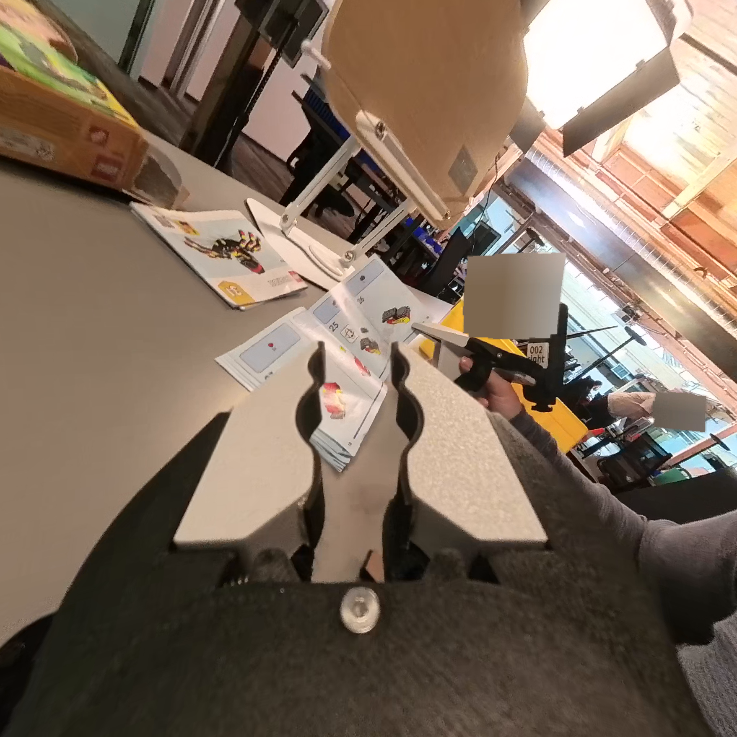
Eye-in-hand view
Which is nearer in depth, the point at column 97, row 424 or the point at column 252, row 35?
the point at column 97, row 424

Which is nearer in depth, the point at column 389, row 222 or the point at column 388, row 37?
the point at column 388, row 37

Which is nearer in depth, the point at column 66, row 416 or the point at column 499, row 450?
the point at column 499, row 450

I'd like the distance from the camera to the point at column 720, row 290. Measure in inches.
188.8 inches

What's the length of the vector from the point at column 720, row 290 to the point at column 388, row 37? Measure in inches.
260.8 inches

